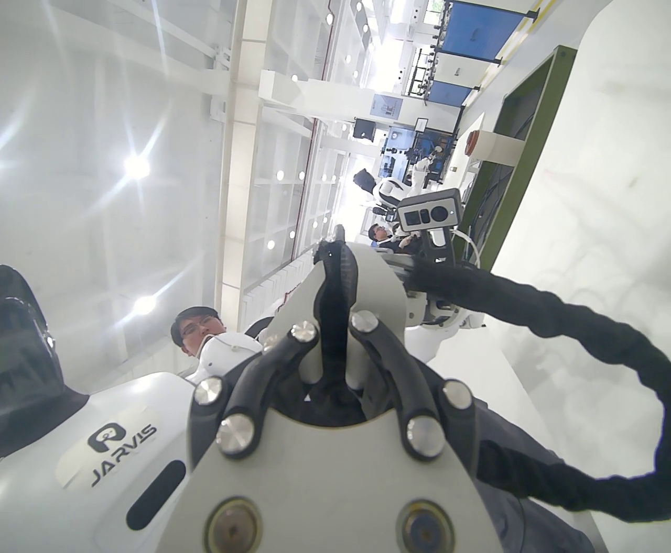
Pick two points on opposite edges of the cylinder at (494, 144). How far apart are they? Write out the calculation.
Physical span ≈ 7.6 cm
Endpoints: (491, 161), (497, 134)
Apparent span = √((497 - 491)² + (161 - 134)²) = 28 px
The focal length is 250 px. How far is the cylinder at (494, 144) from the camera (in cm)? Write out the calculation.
Depth = focal length × physical span / apparent span = 250 × 7.6 / 28 = 67.9 cm
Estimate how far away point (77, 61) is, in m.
2.10
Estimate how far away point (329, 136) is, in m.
6.44
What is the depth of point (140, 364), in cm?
376.4
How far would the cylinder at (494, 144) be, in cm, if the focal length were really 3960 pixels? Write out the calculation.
Depth = focal length × physical span / apparent span = 3960 × 7.6 / 28 = 1074.9 cm
